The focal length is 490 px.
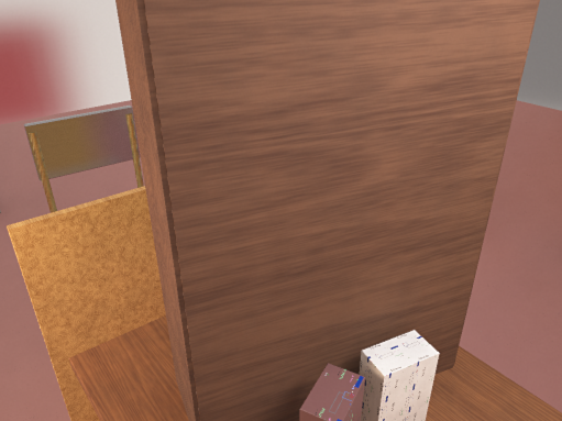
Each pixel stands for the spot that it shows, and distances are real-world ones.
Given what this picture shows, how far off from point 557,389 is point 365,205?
1.60m

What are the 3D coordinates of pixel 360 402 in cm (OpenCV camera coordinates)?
(11.6, 28.2, 71.5)

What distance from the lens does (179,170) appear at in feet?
1.77

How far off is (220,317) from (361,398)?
24.7 cm

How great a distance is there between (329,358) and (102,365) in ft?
1.50

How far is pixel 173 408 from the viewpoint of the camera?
856 mm

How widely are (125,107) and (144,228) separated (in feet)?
3.31

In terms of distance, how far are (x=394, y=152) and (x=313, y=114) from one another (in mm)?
135

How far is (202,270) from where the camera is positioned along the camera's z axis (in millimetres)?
608

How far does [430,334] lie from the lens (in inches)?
33.80

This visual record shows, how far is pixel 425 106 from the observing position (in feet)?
2.08

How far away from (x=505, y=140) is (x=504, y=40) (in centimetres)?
14.6

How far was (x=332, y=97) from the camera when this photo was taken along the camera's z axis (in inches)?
22.61

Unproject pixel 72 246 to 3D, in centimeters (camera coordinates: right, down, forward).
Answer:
(-48.1, 8.4, 113.3)

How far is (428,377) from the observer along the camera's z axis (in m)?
0.77

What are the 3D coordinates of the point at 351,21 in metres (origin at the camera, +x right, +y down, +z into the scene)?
(0.076, -0.205, 0.543)

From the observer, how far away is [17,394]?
1.80 meters

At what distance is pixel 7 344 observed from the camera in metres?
2.03

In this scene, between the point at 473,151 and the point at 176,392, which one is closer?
the point at 473,151
